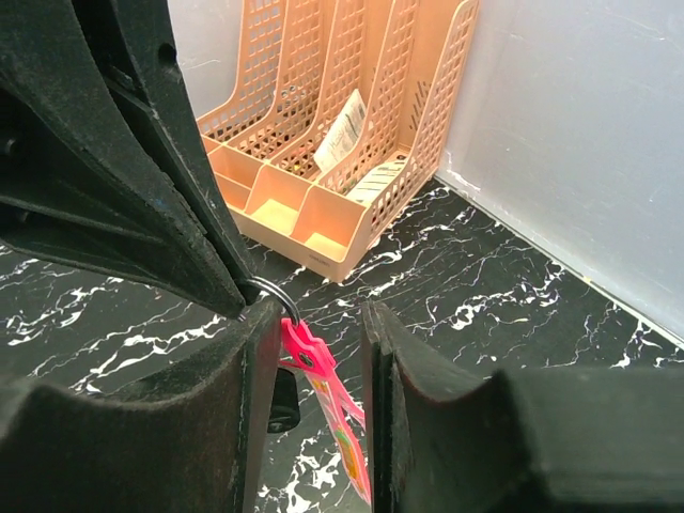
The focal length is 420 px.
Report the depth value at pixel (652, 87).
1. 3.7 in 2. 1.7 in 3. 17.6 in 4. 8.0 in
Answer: 3. 17.6 in
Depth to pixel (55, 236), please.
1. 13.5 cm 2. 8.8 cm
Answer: 1. 13.5 cm
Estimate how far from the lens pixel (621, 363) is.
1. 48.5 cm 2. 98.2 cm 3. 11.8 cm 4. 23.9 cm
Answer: 1. 48.5 cm
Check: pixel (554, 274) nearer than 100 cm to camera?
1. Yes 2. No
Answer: 1. Yes
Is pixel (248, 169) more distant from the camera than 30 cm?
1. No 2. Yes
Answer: 2. Yes
